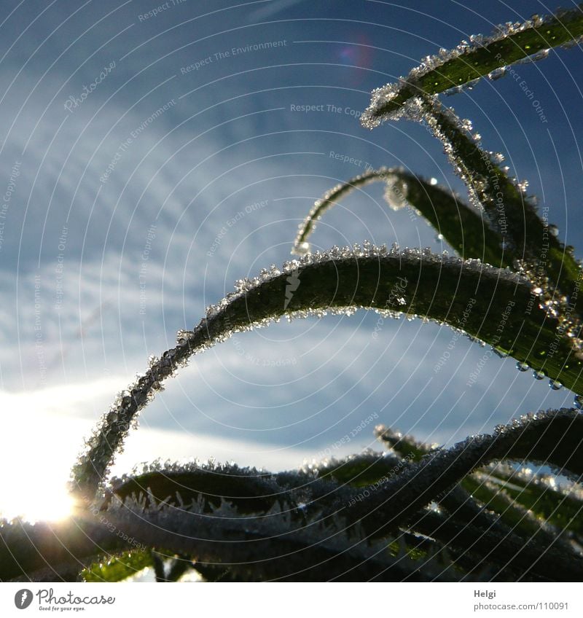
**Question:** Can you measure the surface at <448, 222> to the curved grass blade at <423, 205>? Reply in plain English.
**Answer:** About 0.4 centimetres, straight-line.

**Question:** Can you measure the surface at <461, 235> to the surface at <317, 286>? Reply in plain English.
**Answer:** About 2.5 centimetres, straight-line.

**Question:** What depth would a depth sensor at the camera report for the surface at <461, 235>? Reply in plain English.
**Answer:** Maybe 7.6 centimetres.

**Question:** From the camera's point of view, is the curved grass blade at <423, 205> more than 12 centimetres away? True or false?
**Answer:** False.

